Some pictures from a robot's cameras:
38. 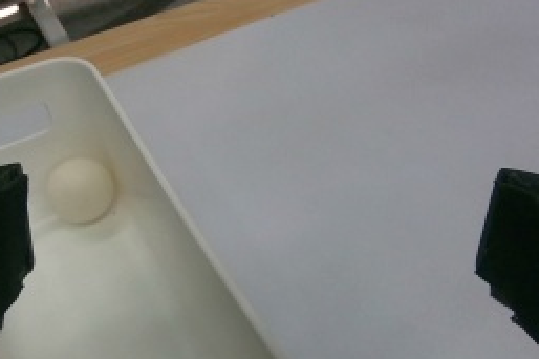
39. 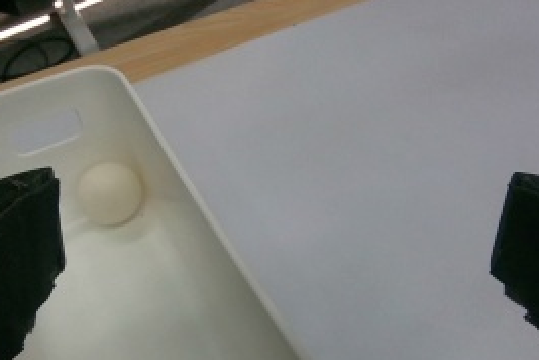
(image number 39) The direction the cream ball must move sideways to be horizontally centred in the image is right.
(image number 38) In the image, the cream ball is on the left.
